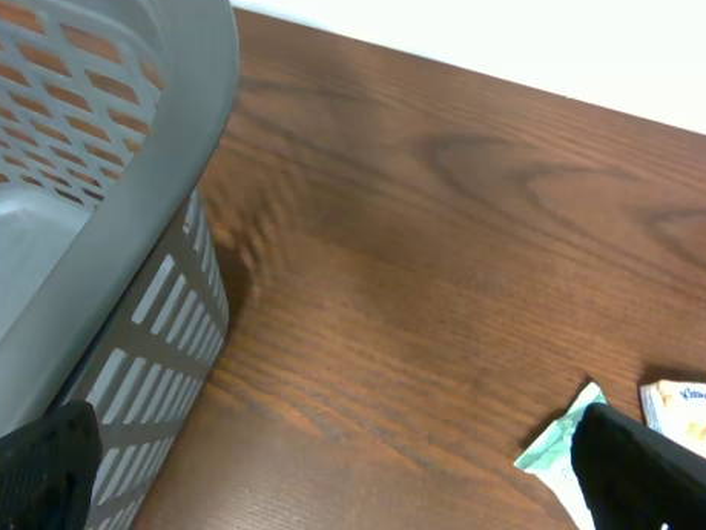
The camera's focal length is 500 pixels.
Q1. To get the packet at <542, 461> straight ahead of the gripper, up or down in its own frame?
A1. down

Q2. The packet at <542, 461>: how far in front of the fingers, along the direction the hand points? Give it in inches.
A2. 7 in

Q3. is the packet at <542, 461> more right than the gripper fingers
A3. yes

